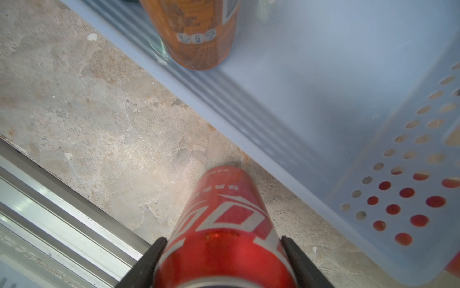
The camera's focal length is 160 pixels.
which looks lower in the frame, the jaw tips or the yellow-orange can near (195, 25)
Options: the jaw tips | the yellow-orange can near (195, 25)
the jaw tips
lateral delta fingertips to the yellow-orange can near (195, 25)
1.7 centimeters left
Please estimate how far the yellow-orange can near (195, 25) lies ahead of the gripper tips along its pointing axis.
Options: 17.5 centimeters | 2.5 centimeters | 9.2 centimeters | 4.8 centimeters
4.8 centimeters
